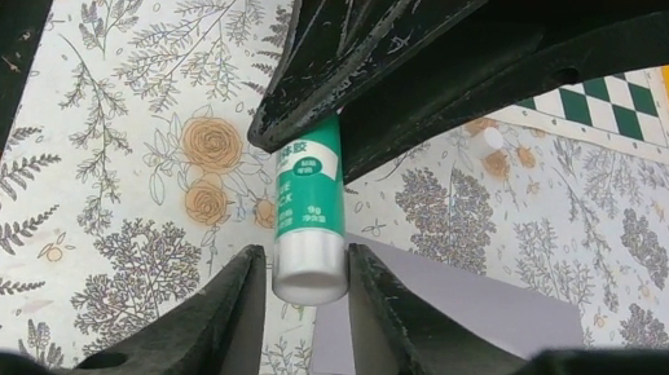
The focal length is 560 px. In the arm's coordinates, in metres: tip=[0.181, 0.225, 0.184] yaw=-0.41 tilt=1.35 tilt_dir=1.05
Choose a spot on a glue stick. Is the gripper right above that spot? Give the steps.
Glue stick: pixel (308, 256)
Spot straight below the gripper: (305, 257)
Offset right in the image: about -0.004 m
Offset up in the image: about -0.004 m
Image right, in the arm's axes = (cos(yaw), sin(yaw)) = (cos(-0.41), sin(-0.41)) = (0.917, -0.399)
Image up, in the arm's axes = (-sin(yaw), cos(yaw)) = (0.399, 0.917)
Move = offset right * image right + offset up * image up = -0.004 * (0.917, -0.399) + (-0.004) * (0.399, 0.917) = (-0.005, -0.002) m
Goal = tip + move = (0.181, 0.225) + (-0.005, -0.002) = (0.176, 0.223) m
Length of the move = sqrt((-0.005)^2 + (-0.002)^2) = 0.005 m
Lined up (within 0.02 m)? 0.005 < 0.02, so yes
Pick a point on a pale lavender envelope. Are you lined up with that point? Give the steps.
Pale lavender envelope: pixel (526, 321)
Spot straight below the gripper: (305, 257)
Offset right in the image: about 0.257 m
Offset up in the image: about 0.041 m (measured in the arm's xy plane; from this camera angle, the point appears below the landing spot)
Image right, in the arm's axes = (cos(yaw), sin(yaw)) = (cos(-0.41), sin(-0.41)) = (0.917, -0.399)
Image up, in the arm's axes = (-sin(yaw), cos(yaw)) = (0.399, 0.917)
Move = offset right * image right + offset up * image up = 0.257 * (0.917, -0.399) + 0.041 * (0.399, 0.917) = (0.252, -0.065) m
Goal = tip + move = (0.181, 0.225) + (0.252, -0.065) = (0.433, 0.160) m
Length of the move = sqrt(0.252^2 + (-0.065)^2) = 0.260 m
Lined up (within 0.02 m)? 0.260 >= 0.02, so no
